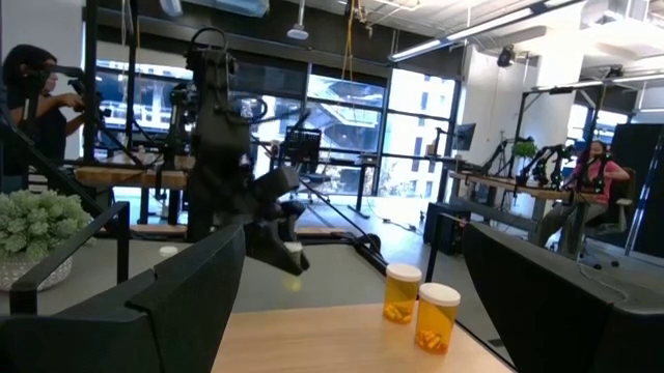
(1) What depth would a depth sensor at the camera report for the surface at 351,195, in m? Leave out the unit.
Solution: 4.33
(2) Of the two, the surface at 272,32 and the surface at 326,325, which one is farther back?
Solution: surface at 272,32
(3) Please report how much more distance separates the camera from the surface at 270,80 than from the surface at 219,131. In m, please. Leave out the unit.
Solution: 3.76
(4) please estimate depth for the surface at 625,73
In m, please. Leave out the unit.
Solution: 4.12
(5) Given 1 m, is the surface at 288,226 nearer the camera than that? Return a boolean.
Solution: True
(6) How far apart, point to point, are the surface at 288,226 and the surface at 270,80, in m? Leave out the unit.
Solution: 4.02
